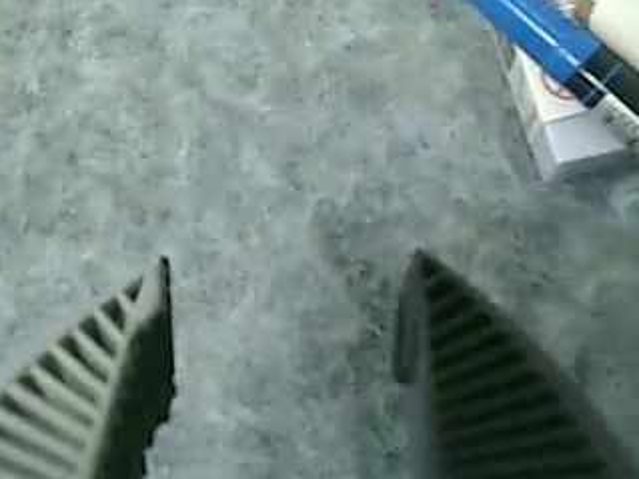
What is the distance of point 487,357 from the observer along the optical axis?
0.11 m

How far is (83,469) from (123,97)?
0.341ft

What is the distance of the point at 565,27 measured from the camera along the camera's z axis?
0.16m

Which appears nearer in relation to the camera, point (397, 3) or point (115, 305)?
point (115, 305)

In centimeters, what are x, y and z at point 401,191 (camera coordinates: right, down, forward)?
(1.5, -0.9, 17.1)

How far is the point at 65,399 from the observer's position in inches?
4.06

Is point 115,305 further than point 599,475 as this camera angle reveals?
Yes

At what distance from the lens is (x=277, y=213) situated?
0.17 m

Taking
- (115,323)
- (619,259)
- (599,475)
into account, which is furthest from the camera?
(619,259)

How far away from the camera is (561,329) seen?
0.537 feet

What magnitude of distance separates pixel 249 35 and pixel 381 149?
0.04 meters

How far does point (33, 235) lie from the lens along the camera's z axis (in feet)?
0.58

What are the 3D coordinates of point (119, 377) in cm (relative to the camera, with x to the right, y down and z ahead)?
(-2.4, 1.6, 10.7)

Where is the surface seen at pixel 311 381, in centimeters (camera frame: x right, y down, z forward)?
(-0.2, 2.6, 16.6)

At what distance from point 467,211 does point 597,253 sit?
0.078ft

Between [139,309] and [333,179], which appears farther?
[333,179]

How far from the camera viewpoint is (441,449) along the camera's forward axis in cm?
9.8

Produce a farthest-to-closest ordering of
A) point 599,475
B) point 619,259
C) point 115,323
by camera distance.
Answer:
point 619,259
point 115,323
point 599,475

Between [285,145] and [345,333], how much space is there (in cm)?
3.8

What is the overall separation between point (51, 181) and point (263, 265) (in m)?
0.05

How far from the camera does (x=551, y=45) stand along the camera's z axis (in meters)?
0.16

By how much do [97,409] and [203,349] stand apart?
0.07m

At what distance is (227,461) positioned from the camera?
165 mm
